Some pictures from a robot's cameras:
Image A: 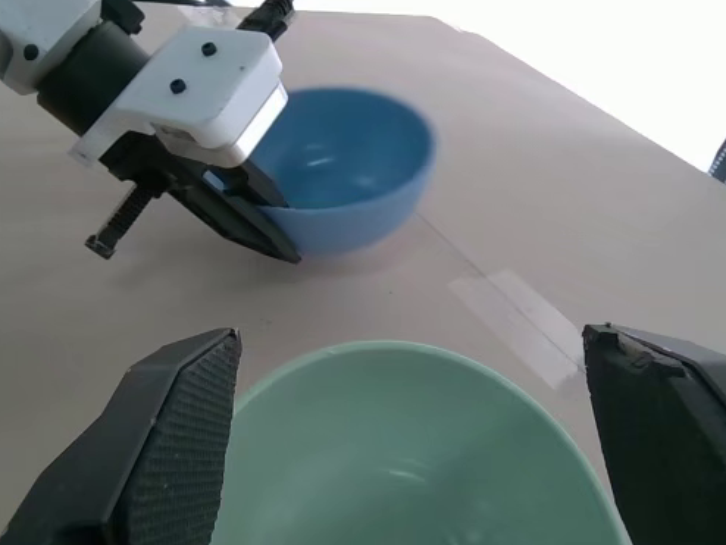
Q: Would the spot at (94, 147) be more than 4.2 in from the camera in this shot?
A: Yes.
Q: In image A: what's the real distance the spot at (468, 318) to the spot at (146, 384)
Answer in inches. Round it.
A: 11
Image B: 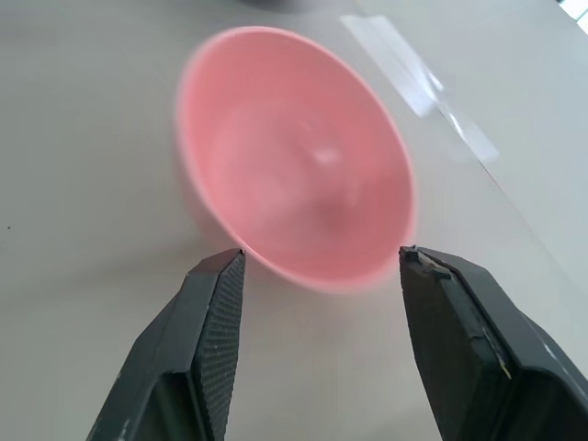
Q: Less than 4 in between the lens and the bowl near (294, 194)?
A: No.
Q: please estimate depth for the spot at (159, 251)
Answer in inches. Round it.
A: 7
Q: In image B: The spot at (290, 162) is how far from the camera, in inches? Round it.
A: 9
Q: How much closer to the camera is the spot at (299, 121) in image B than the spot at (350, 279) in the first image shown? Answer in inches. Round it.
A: 4
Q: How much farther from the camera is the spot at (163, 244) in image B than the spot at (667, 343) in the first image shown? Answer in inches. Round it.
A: 4
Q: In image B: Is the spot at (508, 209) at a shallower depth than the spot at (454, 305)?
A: No.
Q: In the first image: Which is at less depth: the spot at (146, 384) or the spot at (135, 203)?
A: spot at (146, 384)
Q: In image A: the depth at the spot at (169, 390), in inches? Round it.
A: 3
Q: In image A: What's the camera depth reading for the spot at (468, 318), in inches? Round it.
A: 14
